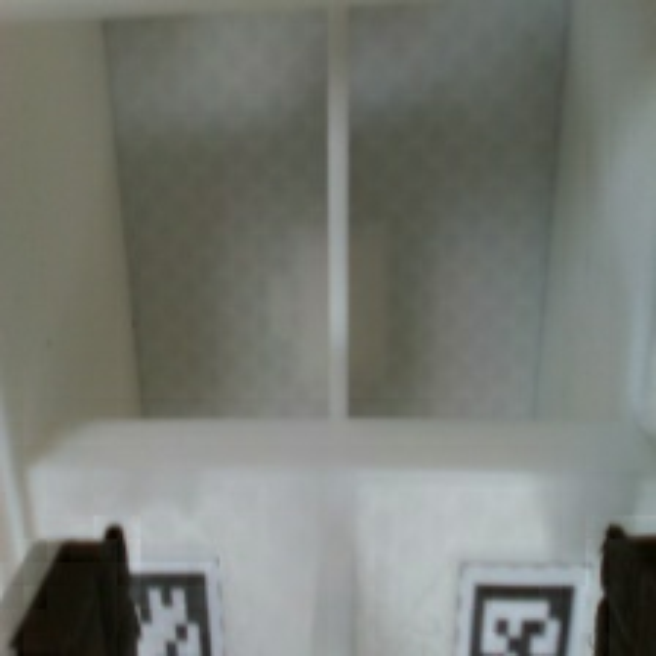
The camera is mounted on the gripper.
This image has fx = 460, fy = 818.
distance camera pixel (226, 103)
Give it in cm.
12.8 cm.
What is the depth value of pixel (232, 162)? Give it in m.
0.131 m.
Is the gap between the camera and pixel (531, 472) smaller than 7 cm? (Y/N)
N.
